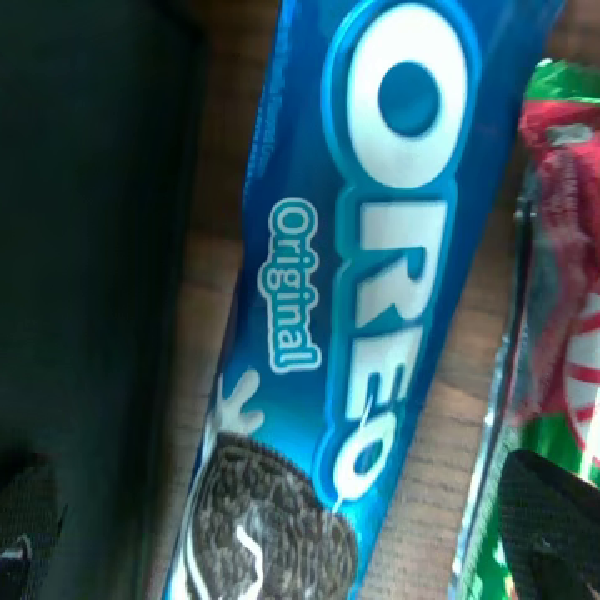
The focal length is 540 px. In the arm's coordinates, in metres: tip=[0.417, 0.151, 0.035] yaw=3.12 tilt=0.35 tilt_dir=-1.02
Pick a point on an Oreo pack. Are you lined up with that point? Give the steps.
Oreo pack: pixel (384, 134)
Going straight down, the gripper lands at: (268, 496)
Offset right in the picture ≈ 0.018 m
Offset up in the picture ≈ 0.061 m
Picture right, in the arm's axes = (cos(yaw), sin(yaw)) = (cos(3.12), sin(3.12)) = (-1.000, 0.022)
Picture up, in the arm's axes = (-sin(yaw), cos(yaw)) = (-0.022, -1.000)
Move = offset right × picture right + offset up × picture up = 0.018 × (-1.000, 0.022) + 0.061 × (-0.022, -1.000) = (-0.019, -0.061) m
Target = tip + move = (0.417, 0.151) + (-0.019, -0.061) = (0.398, 0.090) m
Length of the move = √((-0.019)² + (-0.061)²) = 0.064 m
Lined up (within 0.02 m)? 0.064 ≥ 0.02, so no
